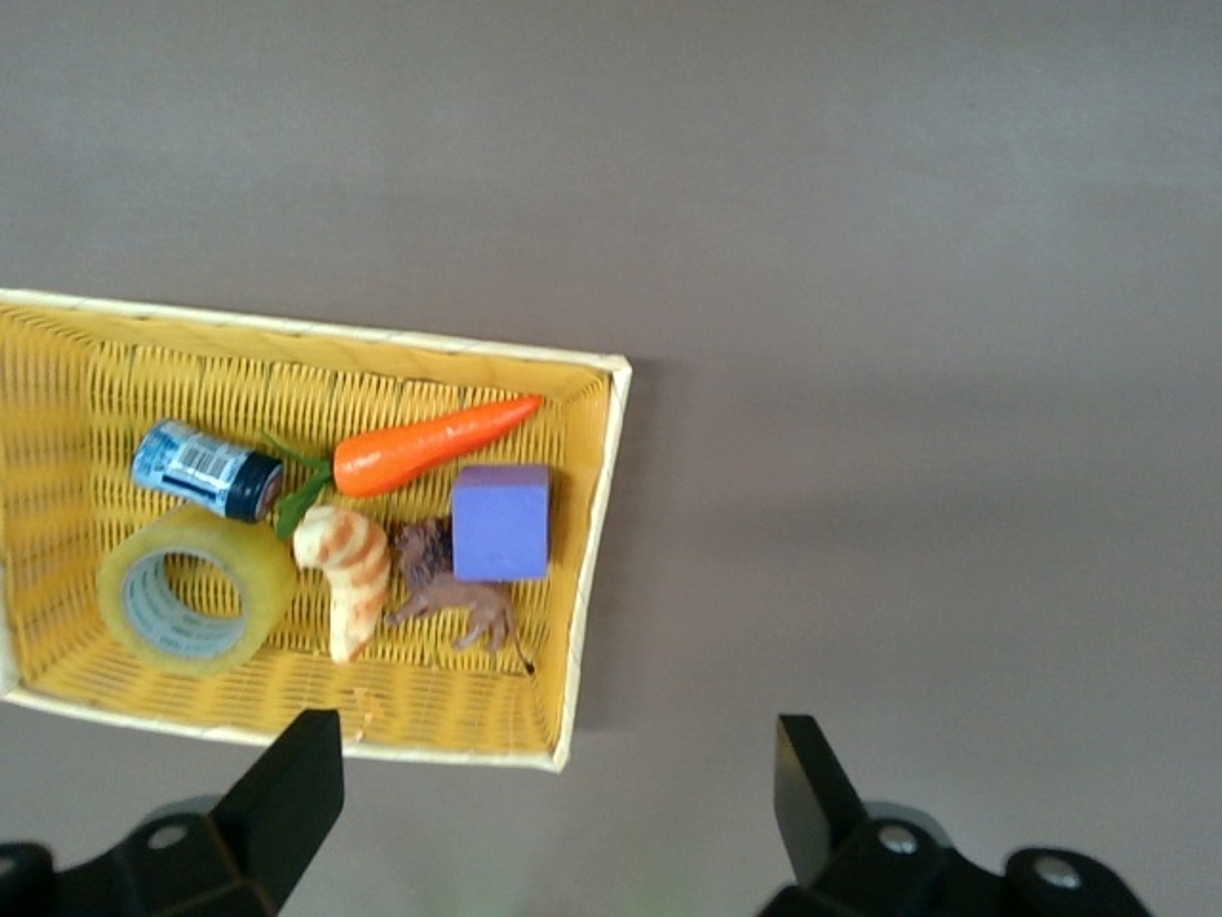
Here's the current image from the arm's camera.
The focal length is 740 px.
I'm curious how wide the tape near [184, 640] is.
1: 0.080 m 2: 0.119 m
2
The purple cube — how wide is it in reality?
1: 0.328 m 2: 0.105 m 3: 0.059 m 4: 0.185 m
3
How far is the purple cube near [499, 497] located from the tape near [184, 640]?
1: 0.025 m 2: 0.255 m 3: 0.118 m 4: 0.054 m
2
